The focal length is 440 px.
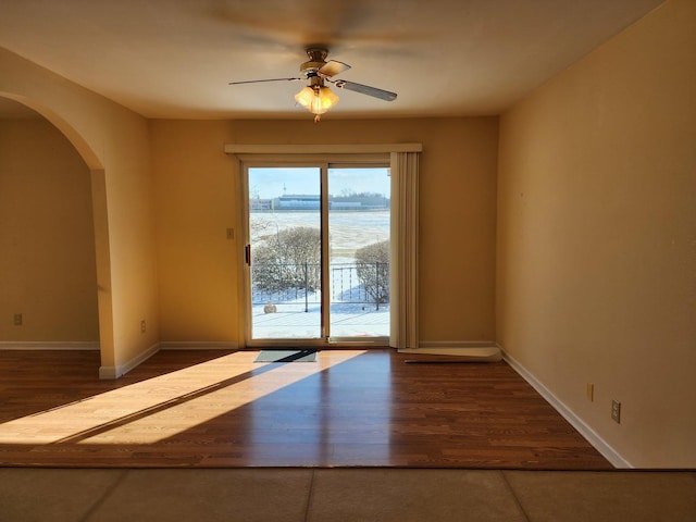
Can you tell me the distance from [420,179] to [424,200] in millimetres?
224

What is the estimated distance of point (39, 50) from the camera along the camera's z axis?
8.87 ft

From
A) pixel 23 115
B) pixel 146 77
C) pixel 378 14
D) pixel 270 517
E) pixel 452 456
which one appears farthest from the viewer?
pixel 23 115

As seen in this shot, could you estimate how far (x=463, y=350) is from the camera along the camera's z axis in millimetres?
4652

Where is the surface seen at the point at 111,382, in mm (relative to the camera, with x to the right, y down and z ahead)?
(-2069, 1061, 3846)

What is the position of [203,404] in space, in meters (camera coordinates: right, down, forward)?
(-1.10, 1.10, 3.37)

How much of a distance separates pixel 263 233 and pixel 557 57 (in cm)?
322

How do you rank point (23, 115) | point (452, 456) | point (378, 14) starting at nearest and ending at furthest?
1. point (378, 14)
2. point (452, 456)
3. point (23, 115)

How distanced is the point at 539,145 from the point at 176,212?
3636 mm

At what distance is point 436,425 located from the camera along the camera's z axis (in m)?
3.01

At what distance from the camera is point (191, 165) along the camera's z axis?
4.70 metres

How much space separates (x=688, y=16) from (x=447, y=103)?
224 centimetres

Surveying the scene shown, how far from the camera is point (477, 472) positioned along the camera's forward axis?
1.17 m

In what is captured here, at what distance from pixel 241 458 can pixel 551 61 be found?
10.5 feet

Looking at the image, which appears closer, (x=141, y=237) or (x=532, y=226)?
(x=532, y=226)

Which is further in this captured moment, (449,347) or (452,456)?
(449,347)

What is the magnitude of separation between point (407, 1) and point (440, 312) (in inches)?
132

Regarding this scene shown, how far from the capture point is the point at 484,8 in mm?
2150

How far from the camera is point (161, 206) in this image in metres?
4.75

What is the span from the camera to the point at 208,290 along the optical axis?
4816mm

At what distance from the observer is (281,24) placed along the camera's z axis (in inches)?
91.7

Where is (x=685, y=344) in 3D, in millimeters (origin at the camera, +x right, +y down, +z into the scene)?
(1519, 374, 1978)
